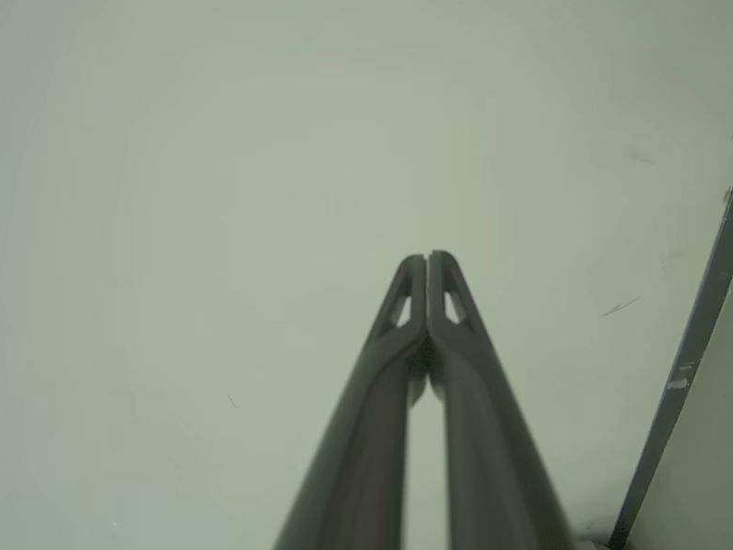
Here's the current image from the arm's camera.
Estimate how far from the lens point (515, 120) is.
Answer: Approximately 0.511m
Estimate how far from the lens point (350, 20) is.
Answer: Approximately 0.446m
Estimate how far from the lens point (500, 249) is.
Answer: Approximately 0.620m
